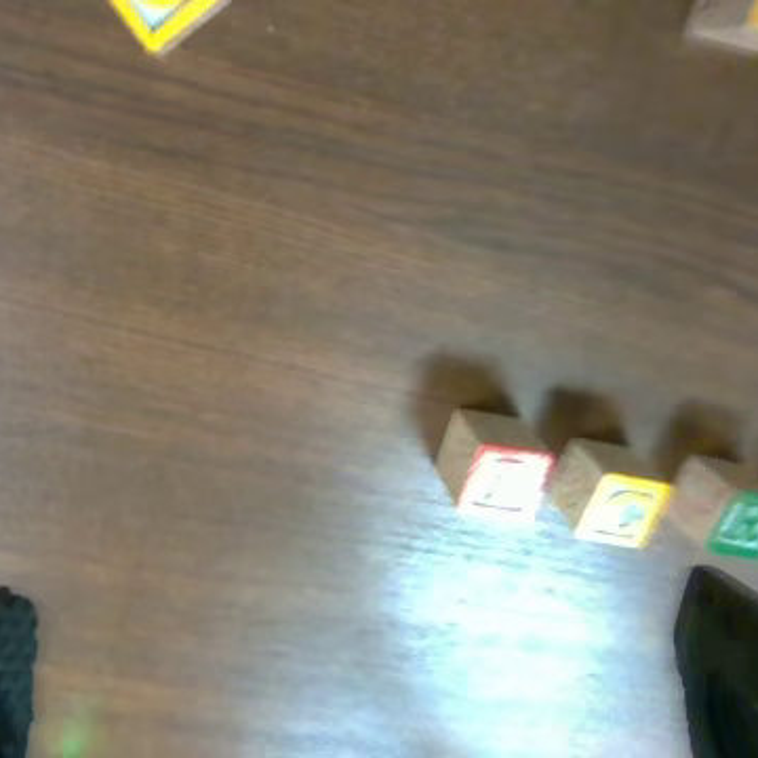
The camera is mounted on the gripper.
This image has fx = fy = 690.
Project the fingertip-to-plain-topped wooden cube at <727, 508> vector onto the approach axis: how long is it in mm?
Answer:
152 mm.
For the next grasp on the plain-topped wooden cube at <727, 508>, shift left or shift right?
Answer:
From what I can see, right.
